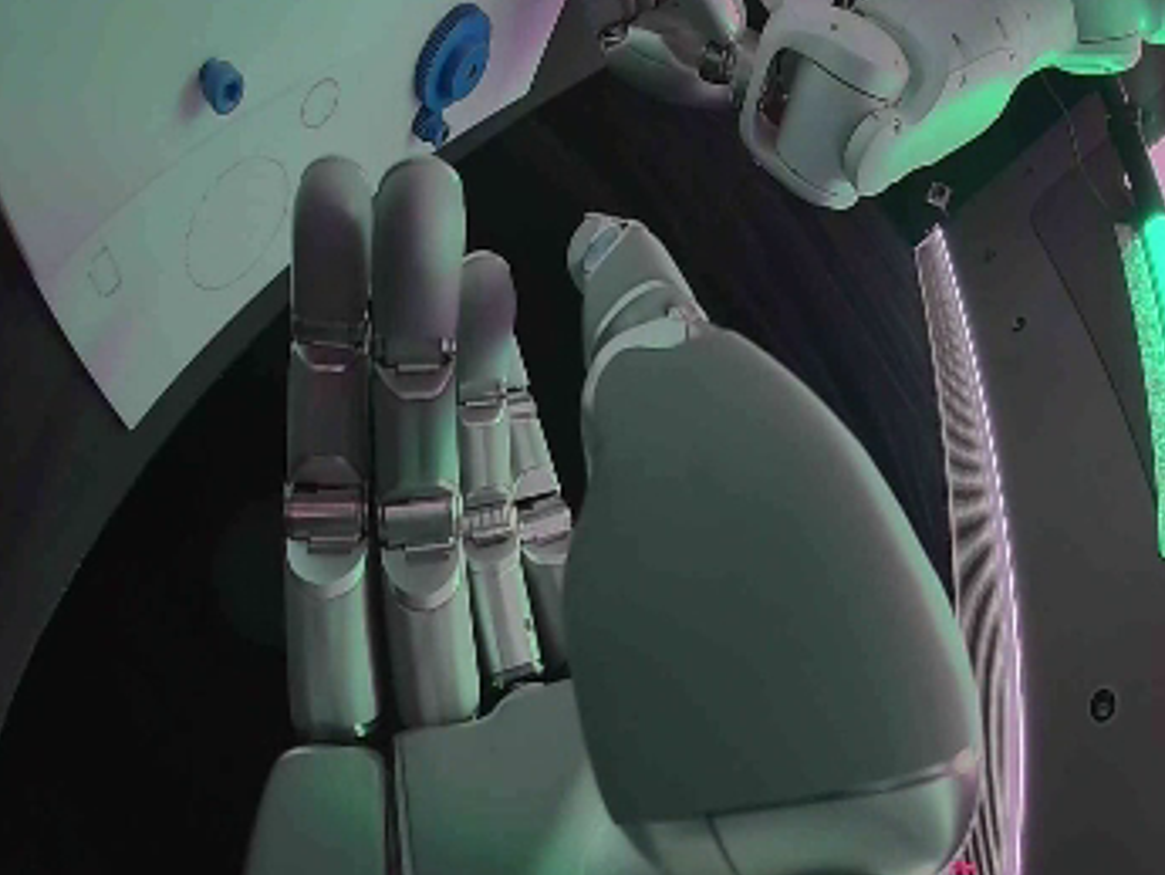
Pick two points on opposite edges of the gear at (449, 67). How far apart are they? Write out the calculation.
Real size ≈ 7.9 cm
Endpoints: (416, 134), (478, 10)
Size in the image = √((478 − 416)² + (134 − 10)²) = 139 px
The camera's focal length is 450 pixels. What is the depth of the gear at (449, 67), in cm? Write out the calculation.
Distance from the camera = focal length × real size / size in the image = 450 × 7.9 / 139 = 25.6 cm
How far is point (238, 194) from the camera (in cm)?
16.2
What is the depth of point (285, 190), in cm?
19.5
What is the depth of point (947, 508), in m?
1.895
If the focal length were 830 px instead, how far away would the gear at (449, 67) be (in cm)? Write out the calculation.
Distance from the camera = focal length × real size / size in the image = 830 × 7.9 / 139 = 47.2 cm
